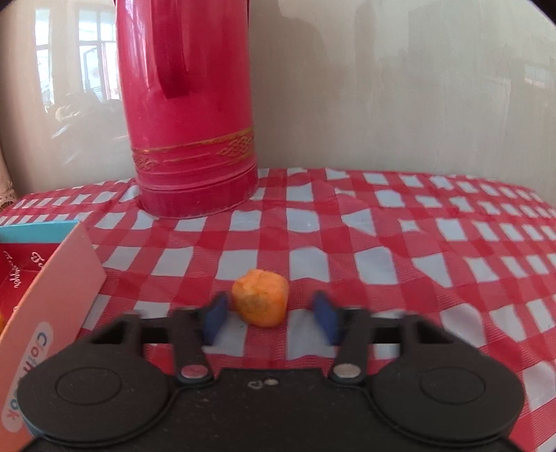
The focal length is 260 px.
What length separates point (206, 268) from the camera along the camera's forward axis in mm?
196

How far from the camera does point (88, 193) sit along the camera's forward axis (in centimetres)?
33.0

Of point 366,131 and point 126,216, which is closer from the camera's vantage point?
point 126,216

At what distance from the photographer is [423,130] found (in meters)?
0.33

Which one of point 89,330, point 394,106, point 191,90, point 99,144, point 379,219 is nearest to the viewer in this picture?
point 89,330

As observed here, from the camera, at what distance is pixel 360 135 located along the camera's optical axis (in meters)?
0.35

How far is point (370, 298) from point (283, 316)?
0.208 feet

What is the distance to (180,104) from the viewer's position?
19.9cm

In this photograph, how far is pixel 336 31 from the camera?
0.26 metres

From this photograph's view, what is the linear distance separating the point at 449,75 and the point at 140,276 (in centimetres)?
48.0

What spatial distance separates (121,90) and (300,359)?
291 millimetres

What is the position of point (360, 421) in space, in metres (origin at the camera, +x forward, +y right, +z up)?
(0.040, 0.018, -0.037)

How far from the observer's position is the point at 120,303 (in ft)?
0.54

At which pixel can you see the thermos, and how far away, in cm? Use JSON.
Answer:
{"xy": [191, 104], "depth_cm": 20.2}

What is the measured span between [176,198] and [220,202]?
0.05m

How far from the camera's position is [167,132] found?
0.21 metres

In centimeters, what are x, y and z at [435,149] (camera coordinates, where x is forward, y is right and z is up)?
(34.4, 26.8, 14.0)

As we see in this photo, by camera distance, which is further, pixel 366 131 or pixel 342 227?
pixel 366 131
